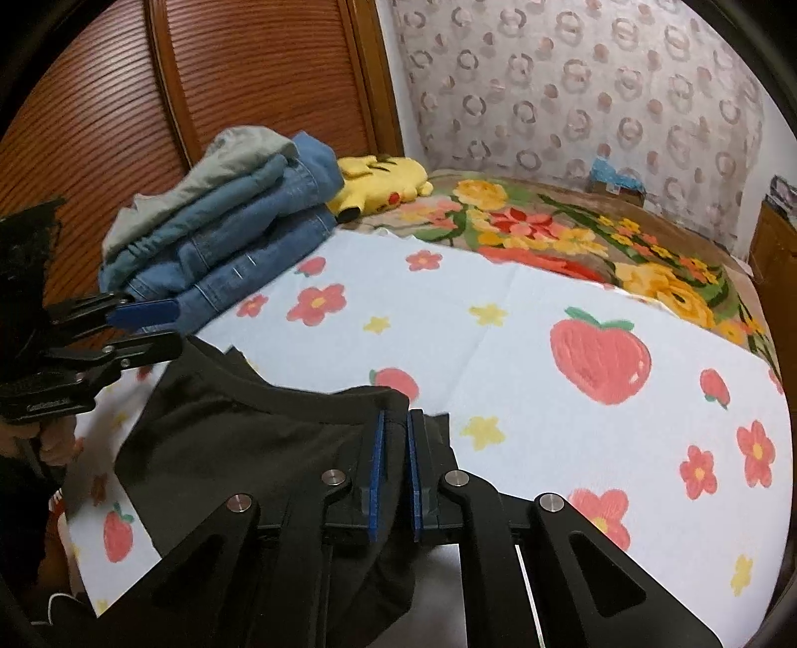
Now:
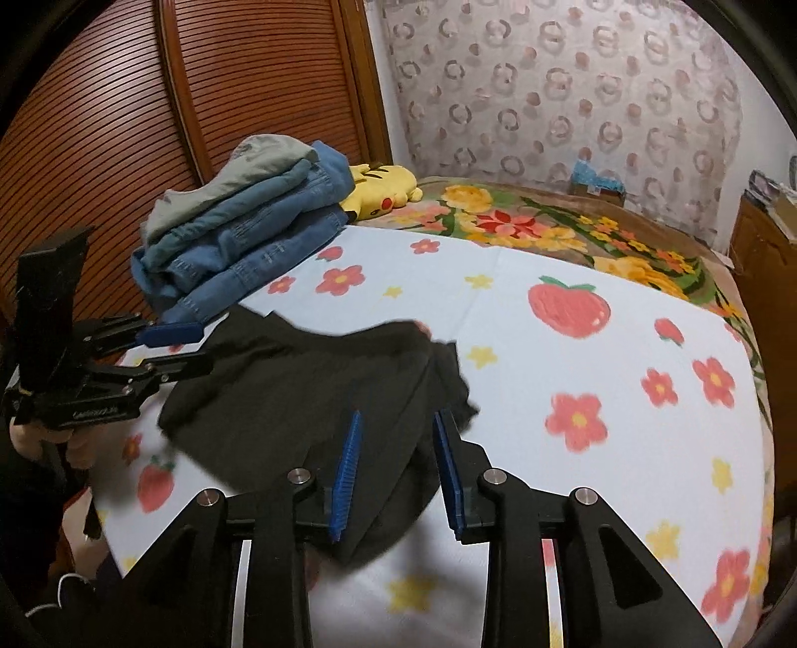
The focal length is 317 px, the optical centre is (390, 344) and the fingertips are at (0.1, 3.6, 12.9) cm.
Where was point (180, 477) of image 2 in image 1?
[137, 533]
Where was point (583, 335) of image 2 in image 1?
[617, 400]
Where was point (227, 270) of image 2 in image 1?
[192, 289]
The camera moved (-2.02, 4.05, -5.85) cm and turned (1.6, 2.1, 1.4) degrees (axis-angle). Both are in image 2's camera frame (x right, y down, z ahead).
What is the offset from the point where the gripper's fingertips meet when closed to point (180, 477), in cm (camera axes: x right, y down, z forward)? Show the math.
Same point in image 1: (137, 533)
Lens distortion: too large to triangulate
Depth by eye ≈ 17.5 cm
Right of the camera ≈ -15.2 cm
Down from the camera ≈ 9.6 cm
Offset = (right, down, depth) − fingertips = (-15.2, 9.6, 17.5) − (0.1, 3.6, 12.9) = (-15.3, 6.0, 4.6) cm
Would the fingertips close on that exact spot? no
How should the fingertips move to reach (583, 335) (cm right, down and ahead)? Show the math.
Same point in image 1: (617, 400)
Lens distortion: too large to triangulate
Depth by eye ≈ 21.5 cm
Right of the camera ≈ 15.2 cm
Down from the camera ≈ -0.7 cm
Offset = (right, down, depth) − fingertips = (15.2, -0.7, 21.5) − (0.1, 3.6, 12.9) = (15.1, -4.3, 8.6) cm
Would the fingertips close on that exact spot? no
